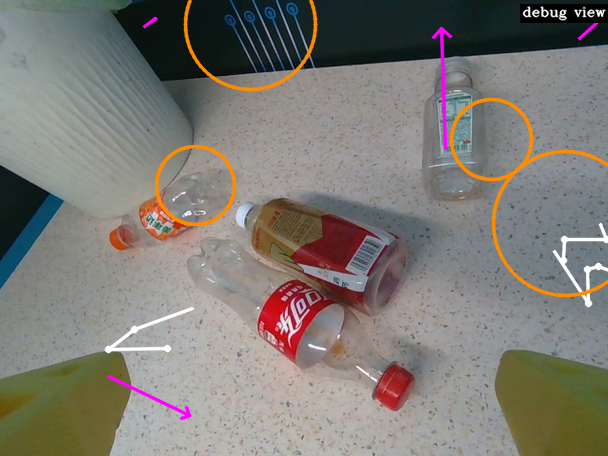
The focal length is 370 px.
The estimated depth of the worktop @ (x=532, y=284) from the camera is 30.2 cm.
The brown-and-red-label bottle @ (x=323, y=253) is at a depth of 31.3 cm.
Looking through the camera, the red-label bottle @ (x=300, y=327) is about 29.0 cm away.
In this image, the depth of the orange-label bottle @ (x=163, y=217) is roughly 44.0 cm.
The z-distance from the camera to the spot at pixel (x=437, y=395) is 28.6 cm.
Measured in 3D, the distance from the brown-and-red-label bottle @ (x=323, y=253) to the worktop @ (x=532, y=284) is 17.3 cm.
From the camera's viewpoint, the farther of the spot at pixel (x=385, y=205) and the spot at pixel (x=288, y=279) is the spot at pixel (x=385, y=205).
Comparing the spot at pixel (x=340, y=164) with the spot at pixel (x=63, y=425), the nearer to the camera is the spot at pixel (x=63, y=425).
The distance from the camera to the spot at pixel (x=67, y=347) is 45.4 cm.
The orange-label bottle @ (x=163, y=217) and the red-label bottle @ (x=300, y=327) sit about 24.0 cm from each other.
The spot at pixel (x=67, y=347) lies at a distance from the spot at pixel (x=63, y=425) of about 46.7 cm.
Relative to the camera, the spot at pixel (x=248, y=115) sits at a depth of 56.2 cm.
